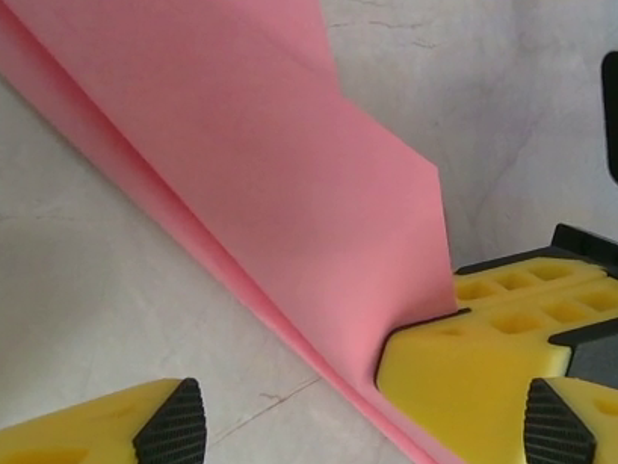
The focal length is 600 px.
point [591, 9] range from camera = 0.25 meters
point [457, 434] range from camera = 0.13 meters
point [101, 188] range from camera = 0.11 meters
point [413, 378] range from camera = 0.13 meters
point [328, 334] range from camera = 0.13 meters
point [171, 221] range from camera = 0.12 meters
